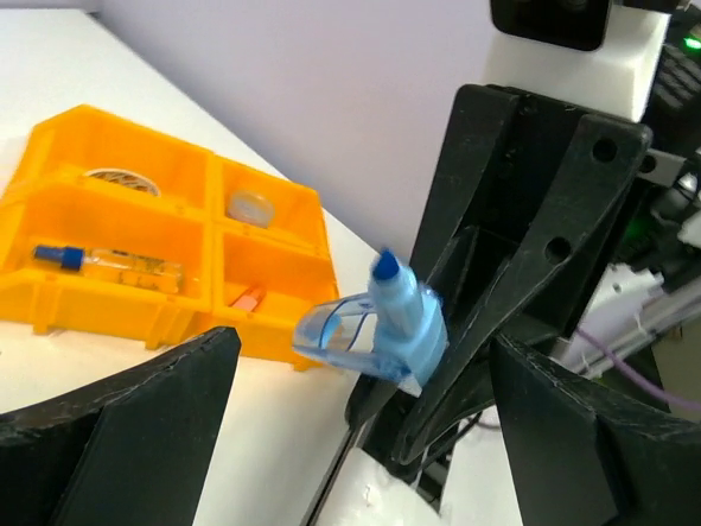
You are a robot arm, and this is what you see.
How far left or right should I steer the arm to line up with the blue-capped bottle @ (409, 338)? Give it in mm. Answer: right 14 mm
